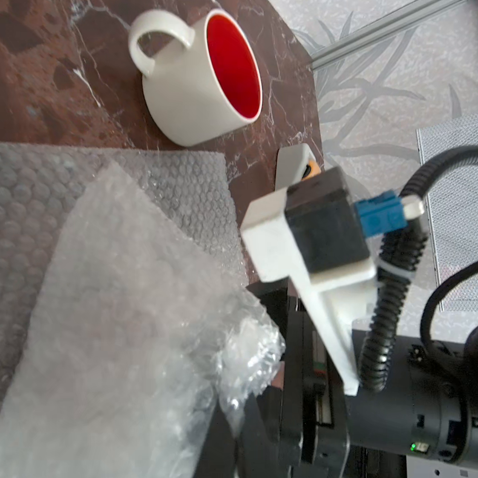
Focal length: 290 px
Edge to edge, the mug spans 0.107 m.
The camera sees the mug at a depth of 0.220 m.
